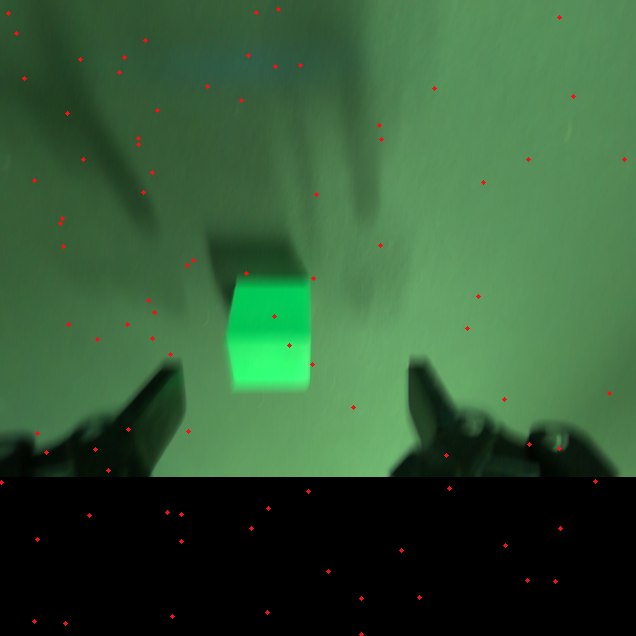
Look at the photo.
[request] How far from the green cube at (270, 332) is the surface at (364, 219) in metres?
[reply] 0.062 meters
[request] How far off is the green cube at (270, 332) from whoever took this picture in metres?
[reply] 0.160 meters
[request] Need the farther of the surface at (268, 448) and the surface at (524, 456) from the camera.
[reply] the surface at (268, 448)
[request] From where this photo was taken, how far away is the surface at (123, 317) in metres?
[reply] 0.193 meters
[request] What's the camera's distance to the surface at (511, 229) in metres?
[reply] 0.168 meters
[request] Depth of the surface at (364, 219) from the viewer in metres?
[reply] 0.162 meters
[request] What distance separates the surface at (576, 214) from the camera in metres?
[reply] 0.164 meters
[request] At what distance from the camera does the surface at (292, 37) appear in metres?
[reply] 0.119 meters
